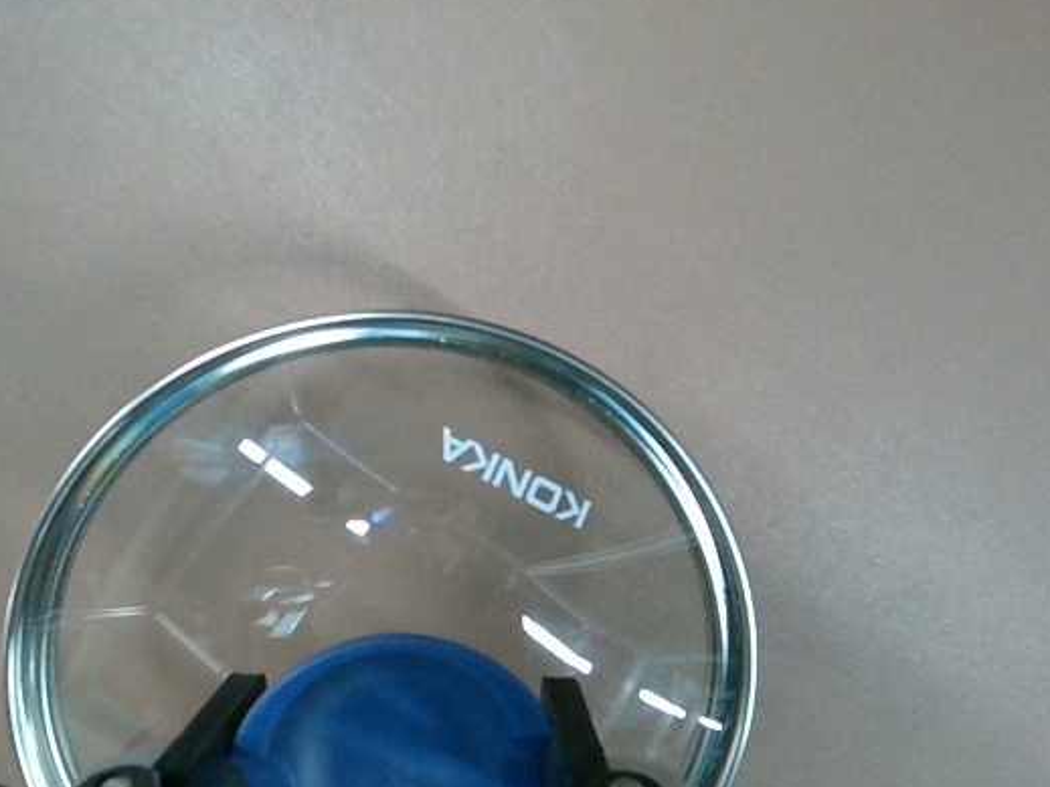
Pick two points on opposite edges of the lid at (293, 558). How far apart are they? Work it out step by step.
Physical span ≈ 16.3 cm
Edges: (28, 555), (742, 564)
Apparent span = sqrt((742 - 28)^2 + (564 - 555)^2) = 714 px
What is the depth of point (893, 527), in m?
0.243
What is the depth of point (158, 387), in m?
0.175
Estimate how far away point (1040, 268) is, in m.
0.229
